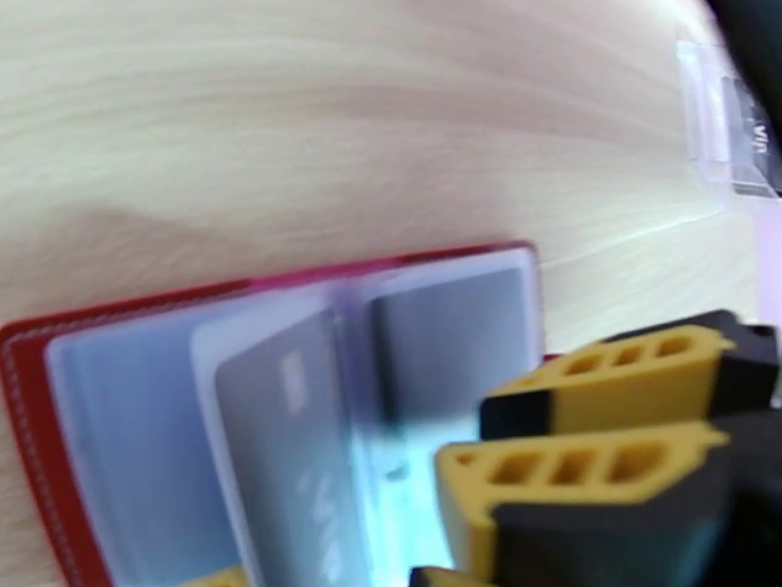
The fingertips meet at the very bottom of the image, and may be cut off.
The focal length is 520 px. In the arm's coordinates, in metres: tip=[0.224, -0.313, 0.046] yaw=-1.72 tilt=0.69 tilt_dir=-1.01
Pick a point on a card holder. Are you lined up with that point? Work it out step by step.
Card holder: at (258, 423)
Spot straight below the gripper: (321, 570)
Offset right in the image ≈ -0.014 m
Offset up in the image ≈ 0.033 m
Image right, in the arm's axes = (cos(yaw), sin(yaw)) = (cos(-1.72), sin(-1.72)) = (-0.149, -0.989)
Image up, in the arm's axes = (-sin(yaw), cos(yaw)) = (0.989, -0.149)
Move = offset right × image right + offset up × image up = -0.014 × (-0.149, -0.989) + 0.033 × (0.989, -0.149) = (0.035, 0.009) m
Goal = tip + move = (0.224, -0.313) + (0.035, 0.009) = (0.259, -0.304) m
Length of the move = √(0.035² + 0.009²) = 0.036 m
Lined up (within 0.02 m)? 0.036 ≥ 0.02, so no
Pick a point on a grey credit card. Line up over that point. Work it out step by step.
Grey credit card: at (279, 397)
Spot straight below the gripper: (321, 570)
Offset right in the image ≈ -0.007 m
Offset up in the image ≈ 0.036 m
Image right, in the arm's axes = (cos(yaw), sin(yaw)) = (cos(-1.72), sin(-1.72)) = (-0.149, -0.989)
Image up, in the arm's axes = (-sin(yaw), cos(yaw)) = (0.989, -0.149)
Move = offset right × image right + offset up × image up = -0.007 × (-0.149, -0.989) + 0.036 × (0.989, -0.149) = (0.037, 0.002) m
Goal = tip + move = (0.224, -0.313) + (0.037, 0.002) = (0.261, -0.311) m
Length of the move = √(0.037² + 0.002²) = 0.037 m
Lined up before the move (within 0.02 m)? 0.037 ≥ 0.02, so no
